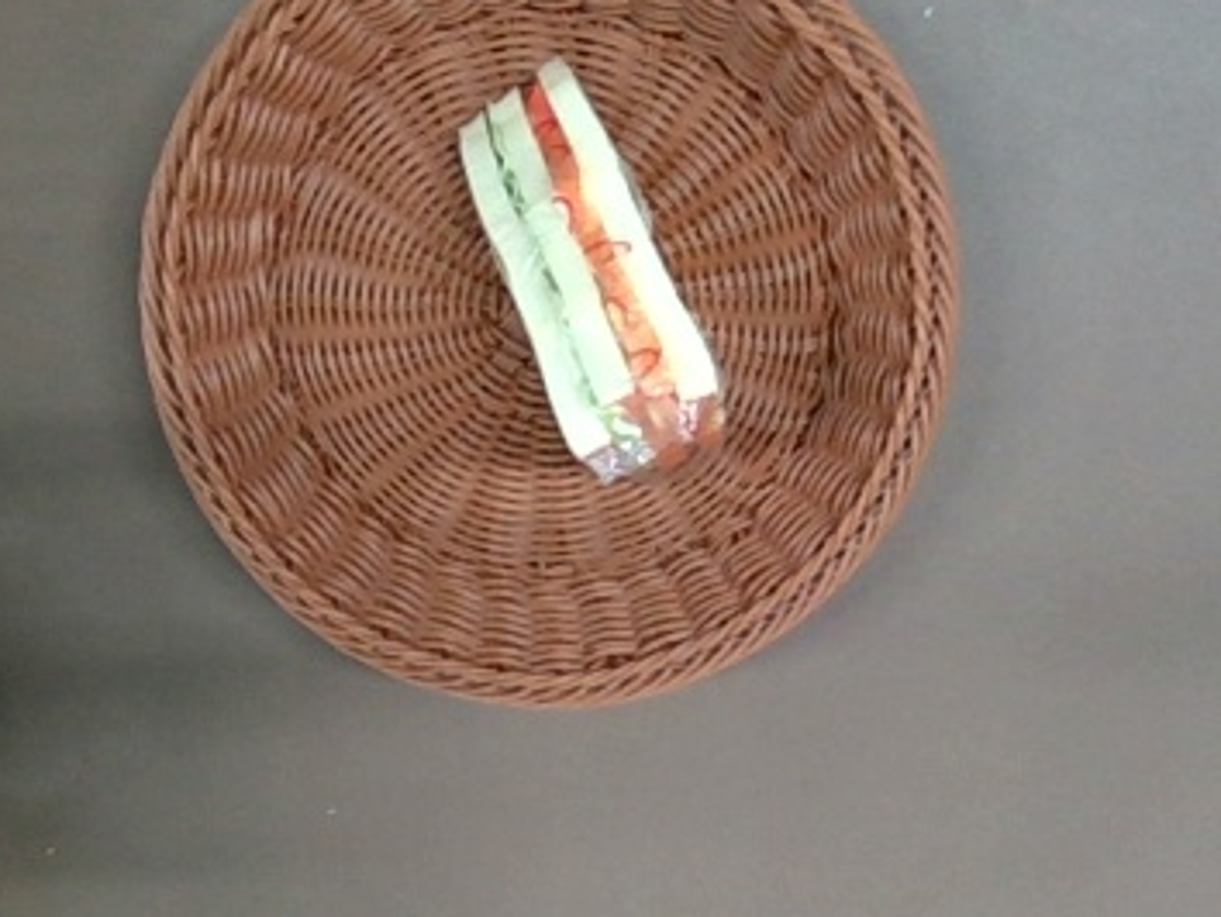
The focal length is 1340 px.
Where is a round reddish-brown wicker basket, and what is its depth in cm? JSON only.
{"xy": [336, 442], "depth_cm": 54.3}
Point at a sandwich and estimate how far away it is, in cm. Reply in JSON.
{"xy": [588, 267], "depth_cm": 44.1}
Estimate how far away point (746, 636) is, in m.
0.518
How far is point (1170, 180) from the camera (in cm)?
50.9
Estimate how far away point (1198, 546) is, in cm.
55.6
